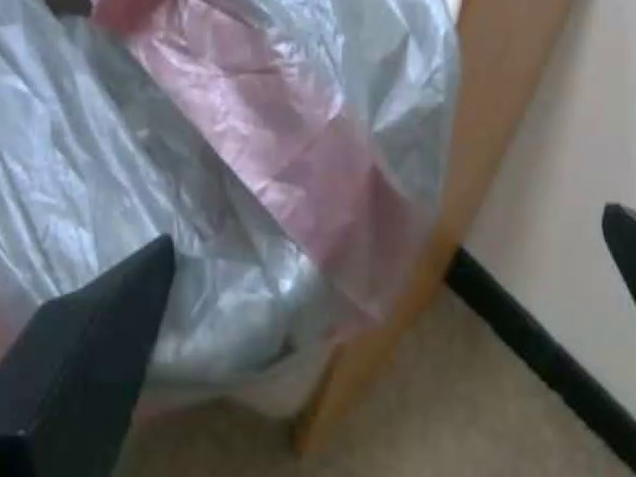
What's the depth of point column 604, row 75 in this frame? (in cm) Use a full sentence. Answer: Point column 604, row 75 appears at a camera distance of 54.9 centimeters.
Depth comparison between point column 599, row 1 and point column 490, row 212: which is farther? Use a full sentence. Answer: Out of point column 599, row 1 and point column 490, row 212, the one further from the camera is point column 490, row 212.
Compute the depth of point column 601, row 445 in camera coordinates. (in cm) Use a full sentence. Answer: Measured from the camera, point column 601, row 445 is 68.8 centimeters away.
